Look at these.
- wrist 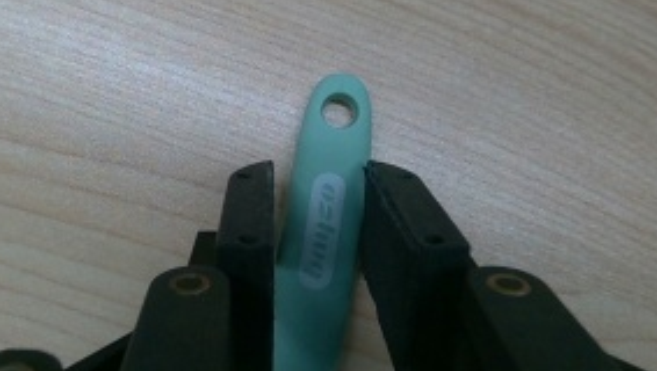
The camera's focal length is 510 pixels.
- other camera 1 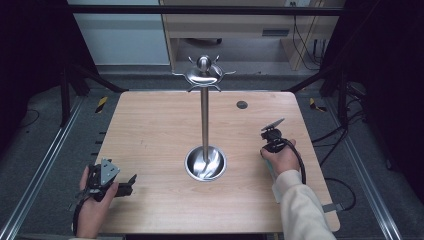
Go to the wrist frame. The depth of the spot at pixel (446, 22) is 12.0 cm.
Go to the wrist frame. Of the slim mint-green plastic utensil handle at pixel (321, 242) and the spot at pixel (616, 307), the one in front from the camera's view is the slim mint-green plastic utensil handle at pixel (321, 242).
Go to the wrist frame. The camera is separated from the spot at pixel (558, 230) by 12.2 cm.
